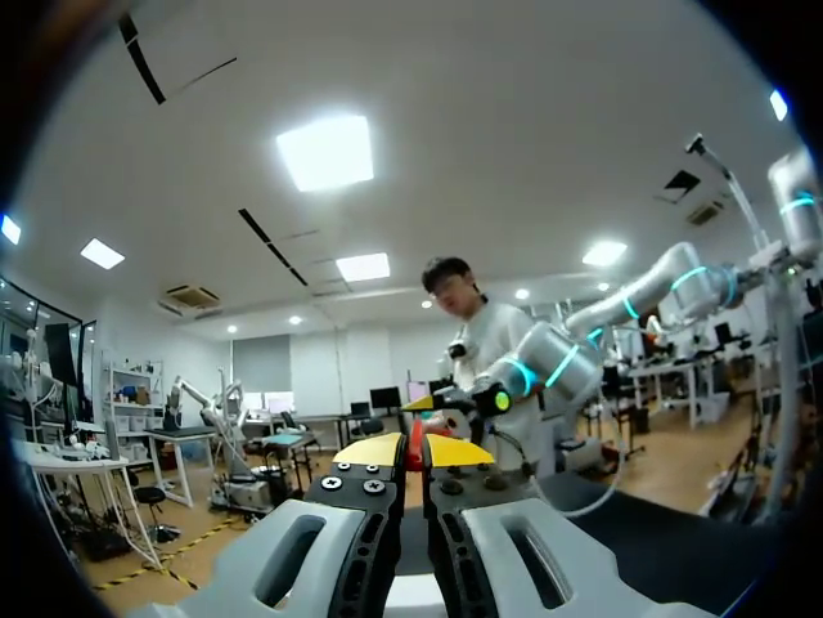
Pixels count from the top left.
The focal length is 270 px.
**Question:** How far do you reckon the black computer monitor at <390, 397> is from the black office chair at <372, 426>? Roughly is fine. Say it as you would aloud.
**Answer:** one hundred forty centimetres

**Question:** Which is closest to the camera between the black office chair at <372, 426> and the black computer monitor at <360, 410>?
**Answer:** the black office chair

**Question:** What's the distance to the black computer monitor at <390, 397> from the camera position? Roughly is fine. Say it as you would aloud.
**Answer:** four hundred thirty-one centimetres

